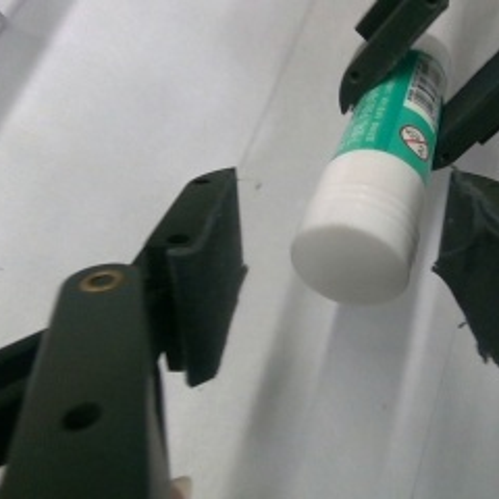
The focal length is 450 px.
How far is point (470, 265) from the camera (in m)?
0.099
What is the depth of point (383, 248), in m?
0.090
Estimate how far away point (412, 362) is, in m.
0.153
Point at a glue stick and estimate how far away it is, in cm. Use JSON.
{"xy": [366, 223], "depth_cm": 8.9}
